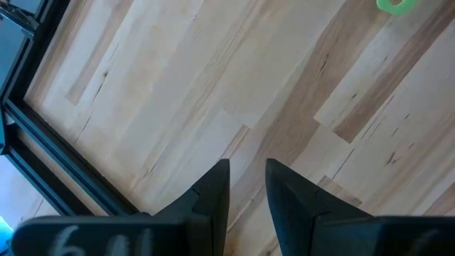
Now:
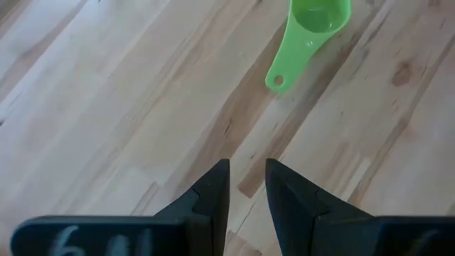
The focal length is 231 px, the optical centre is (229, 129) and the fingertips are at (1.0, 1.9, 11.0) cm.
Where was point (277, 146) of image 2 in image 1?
[386, 84]
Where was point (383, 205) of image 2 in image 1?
out of view
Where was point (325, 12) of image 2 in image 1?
out of view
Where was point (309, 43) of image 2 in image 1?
out of view
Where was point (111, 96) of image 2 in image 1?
[197, 39]
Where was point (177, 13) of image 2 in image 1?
out of view
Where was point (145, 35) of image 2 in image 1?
out of view
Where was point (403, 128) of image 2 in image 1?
out of view
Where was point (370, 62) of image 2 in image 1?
out of view
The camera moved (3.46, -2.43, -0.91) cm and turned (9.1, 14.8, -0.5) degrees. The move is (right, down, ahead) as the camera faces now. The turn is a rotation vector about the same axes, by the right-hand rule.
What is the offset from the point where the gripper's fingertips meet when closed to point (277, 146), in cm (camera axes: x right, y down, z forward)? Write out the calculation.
Match in image 1: (386, 84)
Lens distortion: small
Corrected for the turn = (386, 84) rotated by (-9.1, -14.8, 0.5) degrees = (309, 126)
Parallax in x = 309 − 277 = 32 px
Pixels from centre = 309 − 229 = 80 px
Depth = (focal length × move right − pixels from centre × move ahead) ÷ parallax = (231 × 3.46 − 80 × (-0.91)) ÷ 32 = (799.26 − (-72.8)) ÷ 32 = 872.06 ÷ 32 = 27.3 cm
Right of the camera = (x − centre x) × depth ÷ focal length = (277 − 229) × 27.3 ÷ 231 = 5.7 cm
Down from the camera = (y − centre y) × depth ÷ focal length = (146 − 129) × 27.3 ÷ 231 = 2.0 cm
Offset = (right, down, depth) − fingertips = (5.7, 2.0, 27.3) − (1.0, 1.9, 11.0) = (4.7, 0.1, 16.3) cm
Would the fingertips close on that exact spot? no
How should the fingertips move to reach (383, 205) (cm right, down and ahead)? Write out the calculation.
Match in image 1: out of view, so can't triangulate
Estimated depth ≈ 25.1 cm
Right of the camera ≈ 17.0 cm
Down from the camera ≈ 8.4 cm
Offset = (right, down, depth) − fingertips = (17.0, 8.4, 25.1) − (1.0, 1.9, 11.0) = (16.0, 6.5, 14.1) cm
Would the fingertips close on that exact spot? no
